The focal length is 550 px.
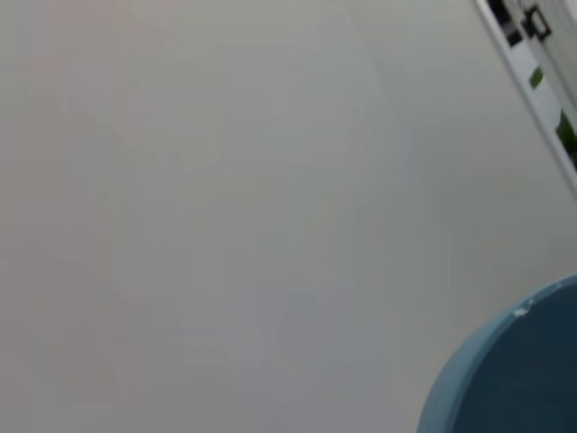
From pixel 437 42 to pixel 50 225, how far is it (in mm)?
577

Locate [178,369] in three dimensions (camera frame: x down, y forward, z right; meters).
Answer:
(0.119, 0.434, -0.081)

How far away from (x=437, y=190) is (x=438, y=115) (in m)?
0.112

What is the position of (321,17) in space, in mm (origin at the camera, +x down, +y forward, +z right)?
(-238, 652, 46)

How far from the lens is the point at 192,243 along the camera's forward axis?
0.468m

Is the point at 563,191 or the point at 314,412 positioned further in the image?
the point at 563,191

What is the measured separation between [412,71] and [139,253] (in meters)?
0.445

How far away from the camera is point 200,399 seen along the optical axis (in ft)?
1.431

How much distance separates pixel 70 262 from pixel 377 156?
1.158 ft

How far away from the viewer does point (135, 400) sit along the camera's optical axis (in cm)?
41.1

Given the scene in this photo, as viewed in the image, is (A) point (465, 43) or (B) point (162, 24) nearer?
(B) point (162, 24)

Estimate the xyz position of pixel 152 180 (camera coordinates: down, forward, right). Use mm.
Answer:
(-32, 465, -110)

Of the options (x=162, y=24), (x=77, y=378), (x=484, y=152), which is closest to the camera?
(x=77, y=378)

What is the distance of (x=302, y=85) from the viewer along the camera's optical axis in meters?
0.602

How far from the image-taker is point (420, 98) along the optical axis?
2.305 ft

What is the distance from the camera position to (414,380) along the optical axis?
1.815ft

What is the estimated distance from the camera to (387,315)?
0.564 metres

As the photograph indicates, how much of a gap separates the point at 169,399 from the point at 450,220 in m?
0.398

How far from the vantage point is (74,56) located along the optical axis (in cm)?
46.4

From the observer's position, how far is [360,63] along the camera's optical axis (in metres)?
0.653

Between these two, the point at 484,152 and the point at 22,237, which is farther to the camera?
the point at 484,152

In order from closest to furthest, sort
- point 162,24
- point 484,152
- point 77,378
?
point 77,378 → point 162,24 → point 484,152

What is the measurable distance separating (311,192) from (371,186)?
0.278 feet
